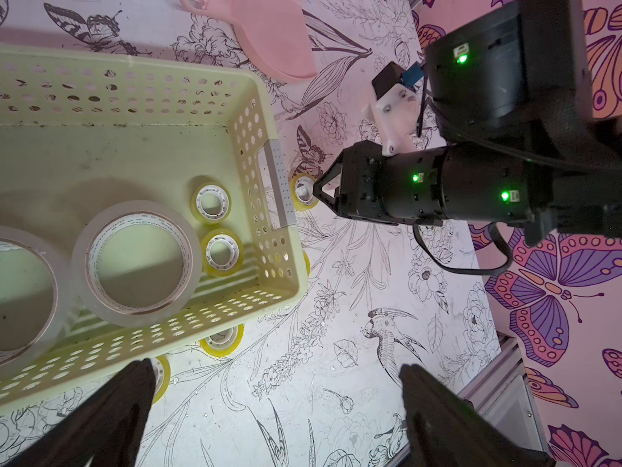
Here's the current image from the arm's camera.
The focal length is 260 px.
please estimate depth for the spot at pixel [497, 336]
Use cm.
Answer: approx. 62.8 cm
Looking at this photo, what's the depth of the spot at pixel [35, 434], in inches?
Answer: approx. 7.3 in
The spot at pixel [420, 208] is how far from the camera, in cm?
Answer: approx. 22.9 cm
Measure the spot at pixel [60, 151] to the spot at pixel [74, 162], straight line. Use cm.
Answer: approx. 1.4 cm
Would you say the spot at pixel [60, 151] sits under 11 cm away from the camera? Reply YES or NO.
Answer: NO
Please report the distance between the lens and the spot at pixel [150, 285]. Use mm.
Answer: approx. 241 mm
